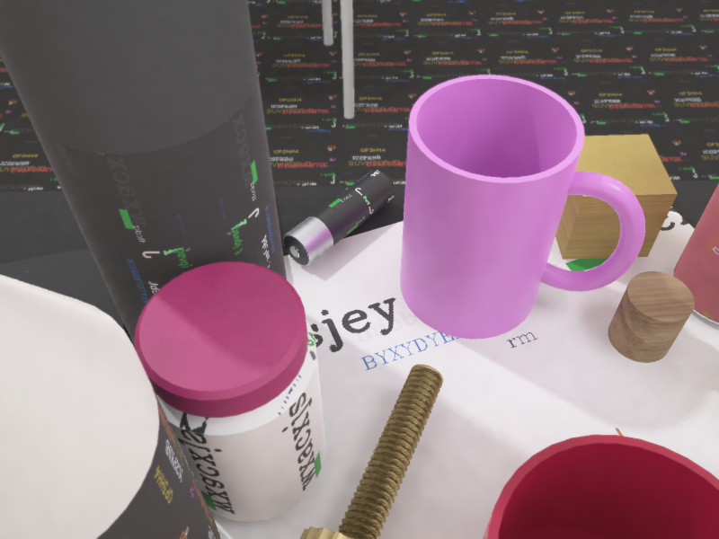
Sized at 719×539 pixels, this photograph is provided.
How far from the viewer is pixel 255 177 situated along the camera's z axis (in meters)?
0.241

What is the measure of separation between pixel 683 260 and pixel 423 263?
13.9 centimetres

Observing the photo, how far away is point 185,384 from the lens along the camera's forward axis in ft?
0.678

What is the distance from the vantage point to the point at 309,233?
1.180 feet

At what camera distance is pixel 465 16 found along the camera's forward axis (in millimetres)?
2221

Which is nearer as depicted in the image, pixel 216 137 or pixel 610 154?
pixel 216 137

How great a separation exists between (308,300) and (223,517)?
0.388 ft

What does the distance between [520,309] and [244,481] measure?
15.9 centimetres

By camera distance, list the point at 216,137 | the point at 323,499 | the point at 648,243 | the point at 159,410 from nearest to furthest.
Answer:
the point at 159,410 → the point at 216,137 → the point at 323,499 → the point at 648,243

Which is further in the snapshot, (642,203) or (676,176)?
(676,176)

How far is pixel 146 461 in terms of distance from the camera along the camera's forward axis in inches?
6.65

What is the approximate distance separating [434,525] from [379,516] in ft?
0.108

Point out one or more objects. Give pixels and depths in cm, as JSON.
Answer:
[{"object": "battery", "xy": [338, 217], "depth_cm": 36.9}, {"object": "cylinder", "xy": [650, 316], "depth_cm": 30.6}]

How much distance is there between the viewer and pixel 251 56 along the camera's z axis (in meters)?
0.216

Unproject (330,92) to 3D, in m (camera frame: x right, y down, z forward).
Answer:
(-0.084, -0.512, 1.953)

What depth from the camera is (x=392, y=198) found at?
39.5 centimetres

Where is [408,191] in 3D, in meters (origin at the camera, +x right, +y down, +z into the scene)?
(0.022, -0.035, 0.303)

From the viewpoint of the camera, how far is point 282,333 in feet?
0.717
